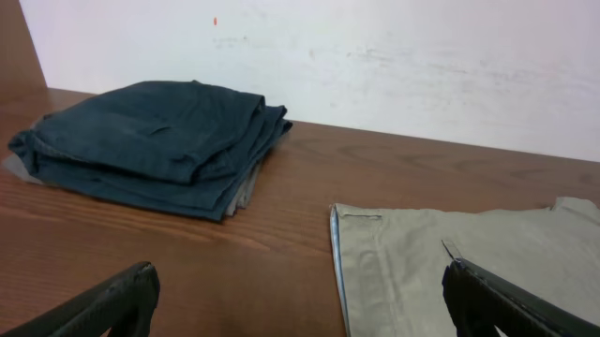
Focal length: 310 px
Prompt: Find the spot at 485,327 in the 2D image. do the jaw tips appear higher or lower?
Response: In the 2D image, the jaw tips appear higher than the spot at 485,327.

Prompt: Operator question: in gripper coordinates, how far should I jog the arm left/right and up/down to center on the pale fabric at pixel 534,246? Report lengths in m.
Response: The sideways and vertical offset from the gripper's axis to the pale fabric at pixel 534,246 is 0.261 m to the right and 0.155 m down.

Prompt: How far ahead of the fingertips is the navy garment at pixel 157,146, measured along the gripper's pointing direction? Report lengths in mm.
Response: 261 mm.

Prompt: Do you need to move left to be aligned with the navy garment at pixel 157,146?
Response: yes

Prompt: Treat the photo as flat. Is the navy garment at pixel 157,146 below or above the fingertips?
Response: In the photo, the navy garment at pixel 157,146 is above the fingertips.

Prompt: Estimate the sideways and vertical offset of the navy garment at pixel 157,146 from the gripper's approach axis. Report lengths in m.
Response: The gripper should go 0.171 m to the left and 0.061 m down.

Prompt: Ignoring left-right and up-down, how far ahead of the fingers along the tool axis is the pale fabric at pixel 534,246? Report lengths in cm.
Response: Roughly 19.5 cm ahead of the tips.

